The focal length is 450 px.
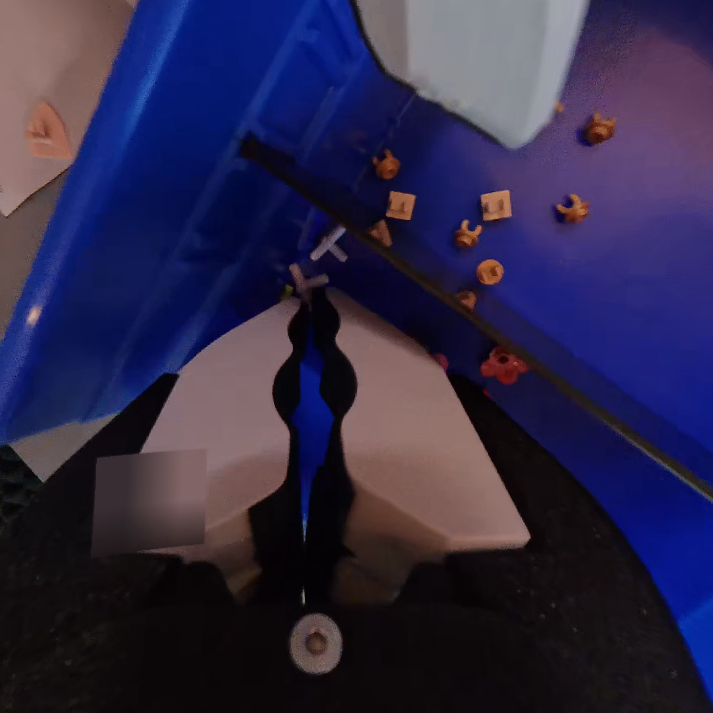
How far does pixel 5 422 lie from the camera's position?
72 millimetres

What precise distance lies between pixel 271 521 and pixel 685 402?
0.467ft

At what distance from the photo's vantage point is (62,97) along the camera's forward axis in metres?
0.142

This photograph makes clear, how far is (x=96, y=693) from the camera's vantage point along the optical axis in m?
0.045

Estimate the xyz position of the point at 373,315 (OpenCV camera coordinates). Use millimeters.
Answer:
(4, -11, 115)

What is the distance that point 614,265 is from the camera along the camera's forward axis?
0.459 ft

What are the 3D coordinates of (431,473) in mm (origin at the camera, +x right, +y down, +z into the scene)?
(12, 19, 76)

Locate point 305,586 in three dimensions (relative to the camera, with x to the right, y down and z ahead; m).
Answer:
(-0.019, 0.080, 0.161)

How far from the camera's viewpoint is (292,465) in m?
0.075

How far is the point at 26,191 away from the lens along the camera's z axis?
154 mm

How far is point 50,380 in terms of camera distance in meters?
0.075

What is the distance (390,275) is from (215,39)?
3.85 inches

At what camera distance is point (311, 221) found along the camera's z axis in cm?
12.9

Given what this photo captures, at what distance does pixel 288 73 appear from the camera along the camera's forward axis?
2.91 inches

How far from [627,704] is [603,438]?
0.414ft

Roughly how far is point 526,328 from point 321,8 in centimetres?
10.6

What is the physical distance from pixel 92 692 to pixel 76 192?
0.059 metres
